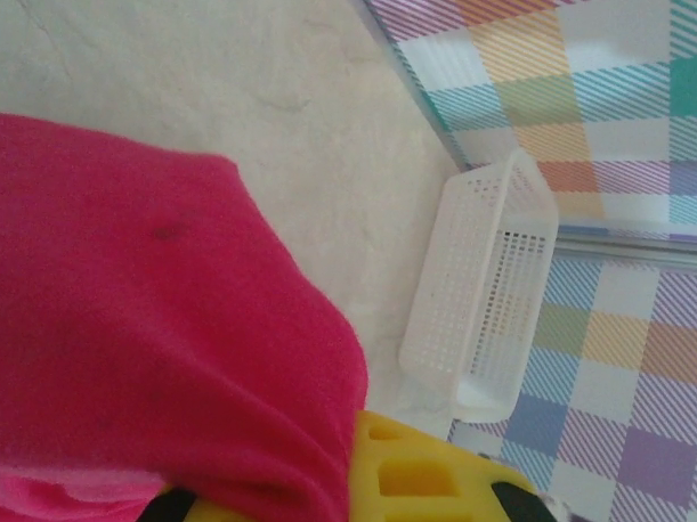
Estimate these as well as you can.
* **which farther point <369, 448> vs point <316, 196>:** point <316, 196>
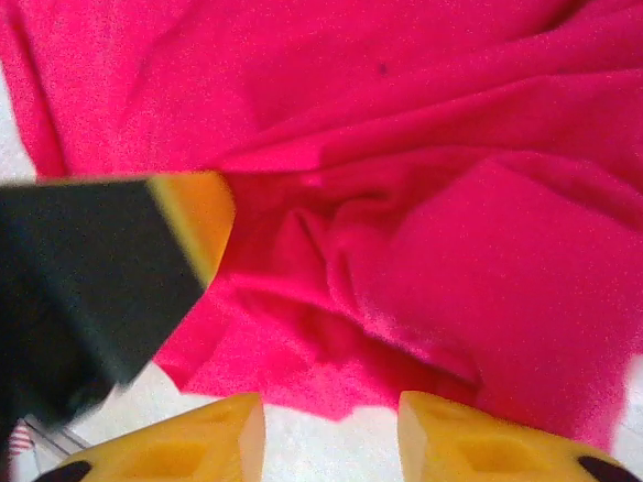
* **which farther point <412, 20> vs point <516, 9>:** point <412, 20>
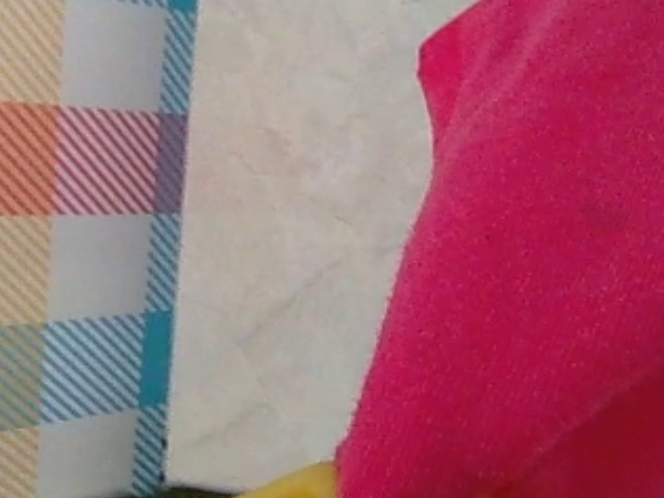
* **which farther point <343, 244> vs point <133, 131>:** point <133, 131>
